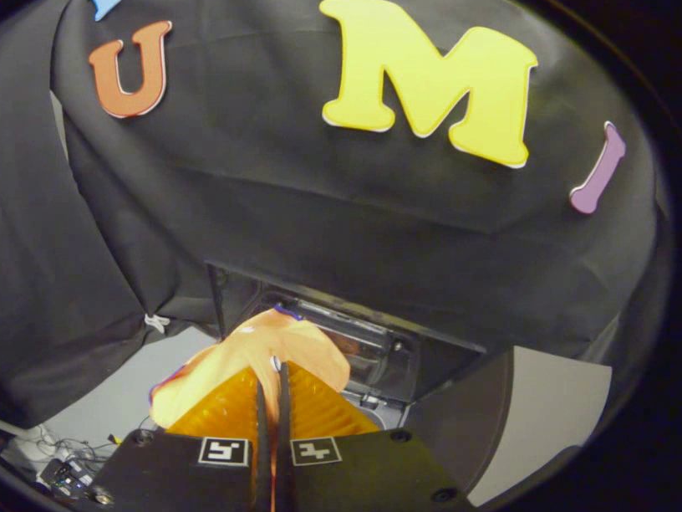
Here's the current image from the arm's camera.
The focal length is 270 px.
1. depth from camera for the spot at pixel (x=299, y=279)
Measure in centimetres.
74.0 cm
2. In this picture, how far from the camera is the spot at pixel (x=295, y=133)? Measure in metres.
0.433 m
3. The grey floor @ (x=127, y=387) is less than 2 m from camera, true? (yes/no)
Yes
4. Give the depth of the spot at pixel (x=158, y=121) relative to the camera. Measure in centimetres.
42.8 cm
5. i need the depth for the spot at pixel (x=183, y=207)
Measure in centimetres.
62.2 cm
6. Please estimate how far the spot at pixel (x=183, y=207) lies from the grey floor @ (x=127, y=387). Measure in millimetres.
918 mm
